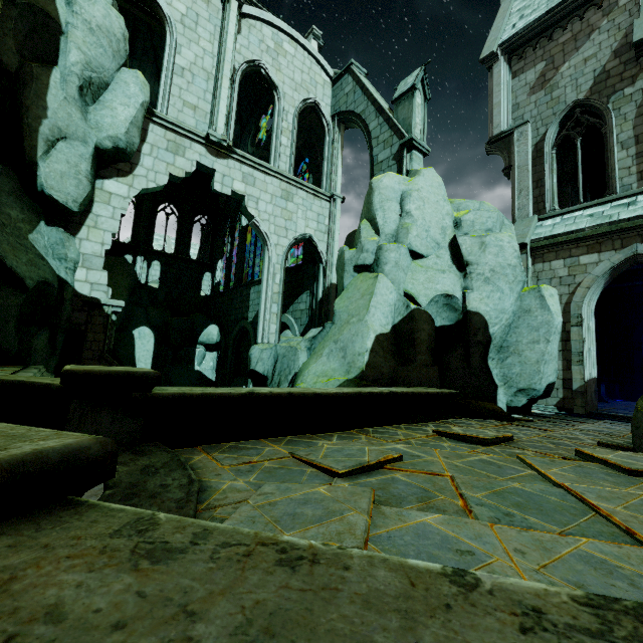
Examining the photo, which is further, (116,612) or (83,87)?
(83,87)

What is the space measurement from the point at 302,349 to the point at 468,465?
287 inches

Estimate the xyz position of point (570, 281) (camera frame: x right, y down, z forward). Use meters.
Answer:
(8.80, -1.40, 11.38)

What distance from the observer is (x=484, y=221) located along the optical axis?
35.2 ft

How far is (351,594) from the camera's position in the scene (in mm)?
703

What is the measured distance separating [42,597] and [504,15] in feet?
79.5

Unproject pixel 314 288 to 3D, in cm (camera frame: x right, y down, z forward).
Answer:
(-31, -157, 1541)

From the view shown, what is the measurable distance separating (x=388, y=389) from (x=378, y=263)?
436 centimetres

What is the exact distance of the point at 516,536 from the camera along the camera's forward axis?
2.30 metres

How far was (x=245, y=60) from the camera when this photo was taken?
13.4 metres

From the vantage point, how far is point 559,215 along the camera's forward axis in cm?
1240

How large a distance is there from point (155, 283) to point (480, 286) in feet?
78.4

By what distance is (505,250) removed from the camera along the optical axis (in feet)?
32.2

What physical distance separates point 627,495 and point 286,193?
1376 centimetres

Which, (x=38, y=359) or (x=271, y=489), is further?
(x=38, y=359)

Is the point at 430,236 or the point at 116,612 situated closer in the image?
the point at 116,612

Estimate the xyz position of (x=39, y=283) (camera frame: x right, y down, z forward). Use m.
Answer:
(-7.18, -0.96, 8.20)

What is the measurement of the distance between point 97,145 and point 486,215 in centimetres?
1213

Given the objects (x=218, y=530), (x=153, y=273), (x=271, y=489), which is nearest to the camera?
(x=218, y=530)

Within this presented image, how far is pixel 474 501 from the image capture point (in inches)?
114

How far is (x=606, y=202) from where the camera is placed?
11305 millimetres

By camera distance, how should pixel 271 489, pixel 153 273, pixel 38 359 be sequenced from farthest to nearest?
pixel 153 273 → pixel 38 359 → pixel 271 489

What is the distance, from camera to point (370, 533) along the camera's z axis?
2.16 meters
